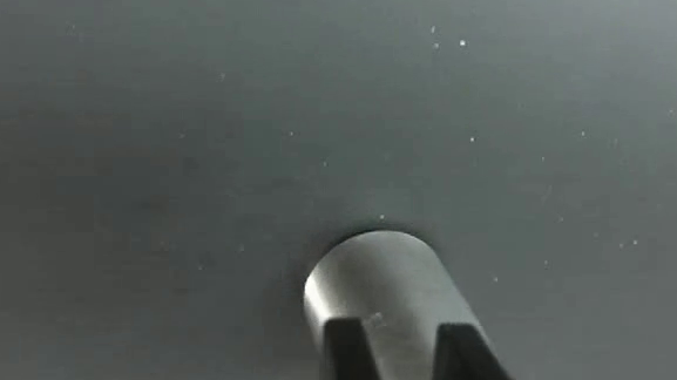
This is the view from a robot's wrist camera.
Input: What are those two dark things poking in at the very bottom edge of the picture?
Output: They look like the two fingers of the gripper.
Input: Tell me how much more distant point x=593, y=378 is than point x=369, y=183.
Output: By about 95 mm.
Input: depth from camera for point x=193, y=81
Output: Roughly 503 mm from the viewpoint.
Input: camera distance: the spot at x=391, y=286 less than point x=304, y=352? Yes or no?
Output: yes
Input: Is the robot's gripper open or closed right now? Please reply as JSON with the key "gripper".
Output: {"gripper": "open"}
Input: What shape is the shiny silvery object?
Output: It is shaped like a cylinder, with a rounded side.
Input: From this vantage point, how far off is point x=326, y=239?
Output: That's 557 mm.
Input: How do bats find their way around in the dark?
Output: Many bats use echolocation, making high-pitched calls and listening for the echoes.
